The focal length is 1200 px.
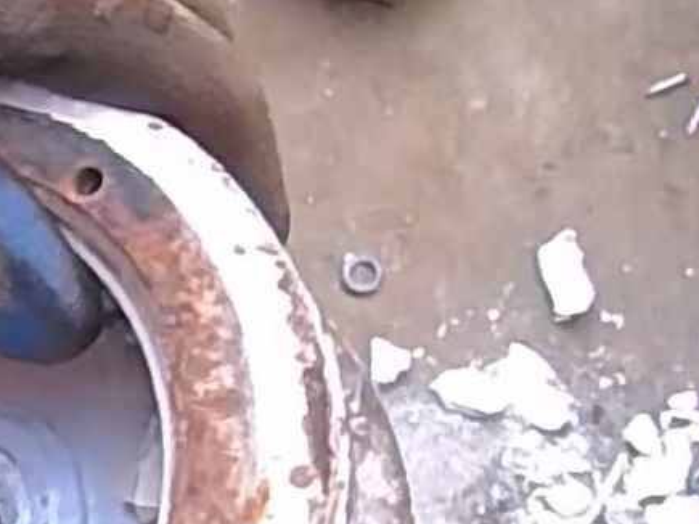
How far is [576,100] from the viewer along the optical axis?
551mm

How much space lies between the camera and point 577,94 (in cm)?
55.2

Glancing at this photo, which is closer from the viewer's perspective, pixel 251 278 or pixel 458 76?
pixel 251 278

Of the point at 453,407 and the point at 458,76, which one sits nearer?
the point at 453,407

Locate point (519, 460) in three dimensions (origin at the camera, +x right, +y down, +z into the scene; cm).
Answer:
(6.7, 7.7, 47.2)

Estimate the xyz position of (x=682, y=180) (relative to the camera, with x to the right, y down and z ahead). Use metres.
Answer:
(0.147, -0.036, 0.524)

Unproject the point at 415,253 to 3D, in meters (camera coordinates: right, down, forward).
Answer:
(0.029, -0.004, 0.525)

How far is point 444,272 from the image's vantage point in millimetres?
518

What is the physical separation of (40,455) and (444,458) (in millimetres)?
266

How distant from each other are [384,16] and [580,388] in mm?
214

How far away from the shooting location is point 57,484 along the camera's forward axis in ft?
0.752

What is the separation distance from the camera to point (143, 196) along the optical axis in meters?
0.203

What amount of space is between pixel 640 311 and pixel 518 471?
86mm

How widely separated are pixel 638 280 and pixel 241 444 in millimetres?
349

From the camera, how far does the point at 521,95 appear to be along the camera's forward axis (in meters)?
0.557

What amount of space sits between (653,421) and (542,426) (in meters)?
0.043

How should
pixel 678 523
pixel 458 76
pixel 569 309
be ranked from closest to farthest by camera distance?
pixel 678 523, pixel 569 309, pixel 458 76

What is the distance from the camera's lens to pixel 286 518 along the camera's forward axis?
0.594ft

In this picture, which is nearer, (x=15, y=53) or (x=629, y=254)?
(x=15, y=53)

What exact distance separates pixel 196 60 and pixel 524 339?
30.4 cm

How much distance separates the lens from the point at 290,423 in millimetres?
187

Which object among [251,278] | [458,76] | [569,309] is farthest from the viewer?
[458,76]

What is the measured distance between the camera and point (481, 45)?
572 millimetres
